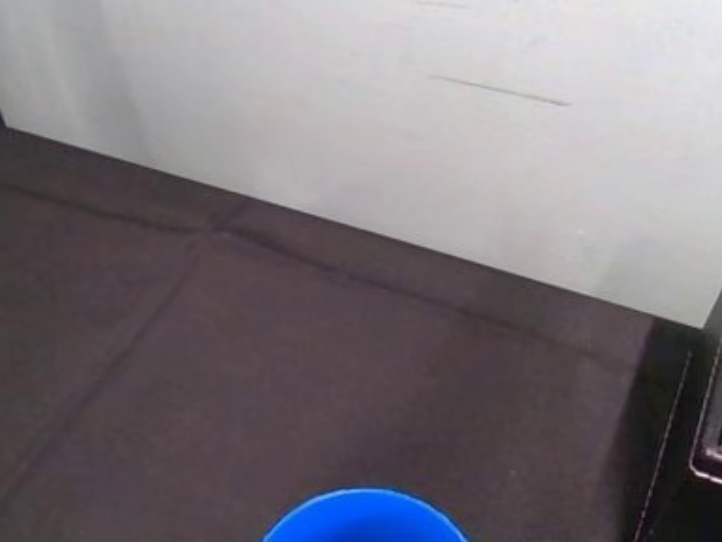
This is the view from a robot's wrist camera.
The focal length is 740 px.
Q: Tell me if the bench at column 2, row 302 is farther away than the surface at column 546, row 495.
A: yes
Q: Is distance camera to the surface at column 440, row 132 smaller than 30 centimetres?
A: no
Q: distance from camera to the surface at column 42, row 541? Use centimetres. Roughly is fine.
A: 31 centimetres
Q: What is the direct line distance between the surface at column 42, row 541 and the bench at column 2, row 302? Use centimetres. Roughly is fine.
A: 16 centimetres
